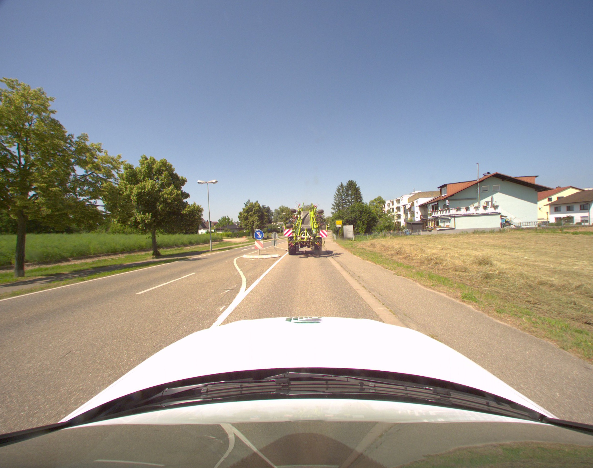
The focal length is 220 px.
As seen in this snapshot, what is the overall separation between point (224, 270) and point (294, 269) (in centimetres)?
294

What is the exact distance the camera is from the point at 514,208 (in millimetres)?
35586

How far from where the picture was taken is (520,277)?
7337mm

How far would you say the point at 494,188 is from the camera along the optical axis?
3621 cm

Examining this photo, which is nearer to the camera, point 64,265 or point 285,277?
point 285,277

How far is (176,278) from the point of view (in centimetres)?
782

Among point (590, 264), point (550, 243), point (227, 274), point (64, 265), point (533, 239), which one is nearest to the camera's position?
point (227, 274)

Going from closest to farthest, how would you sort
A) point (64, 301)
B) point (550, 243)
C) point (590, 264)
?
point (64, 301) → point (590, 264) → point (550, 243)

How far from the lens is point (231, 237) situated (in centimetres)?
7179

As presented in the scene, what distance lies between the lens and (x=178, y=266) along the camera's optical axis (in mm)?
11232

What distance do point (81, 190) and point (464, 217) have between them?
137 ft

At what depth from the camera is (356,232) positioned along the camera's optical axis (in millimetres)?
39302

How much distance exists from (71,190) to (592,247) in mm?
33059

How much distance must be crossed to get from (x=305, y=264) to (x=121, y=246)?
22.2m

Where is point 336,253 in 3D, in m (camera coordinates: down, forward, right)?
(1.46, 15.91, 2.58)

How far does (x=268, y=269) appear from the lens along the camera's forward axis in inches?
373

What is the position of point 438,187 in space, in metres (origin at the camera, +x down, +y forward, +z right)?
(-8.37, 41.78, 25.89)

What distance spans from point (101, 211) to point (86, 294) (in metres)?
8.09

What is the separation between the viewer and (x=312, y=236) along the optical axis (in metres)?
13.3

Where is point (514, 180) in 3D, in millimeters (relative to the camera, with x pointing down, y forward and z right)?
(-8126, 34763, 33492)

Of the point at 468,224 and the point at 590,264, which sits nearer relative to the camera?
the point at 590,264

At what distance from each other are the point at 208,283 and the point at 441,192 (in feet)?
153
